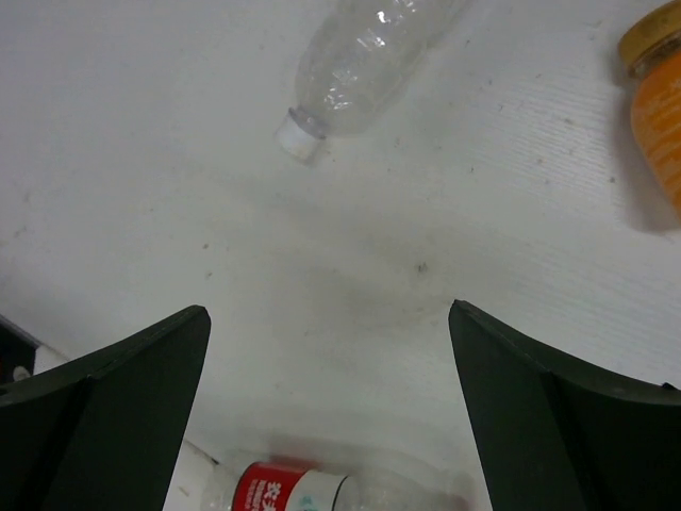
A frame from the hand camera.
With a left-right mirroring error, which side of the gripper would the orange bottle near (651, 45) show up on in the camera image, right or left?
left

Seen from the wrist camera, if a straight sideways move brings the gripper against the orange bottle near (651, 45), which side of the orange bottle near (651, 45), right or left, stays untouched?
right

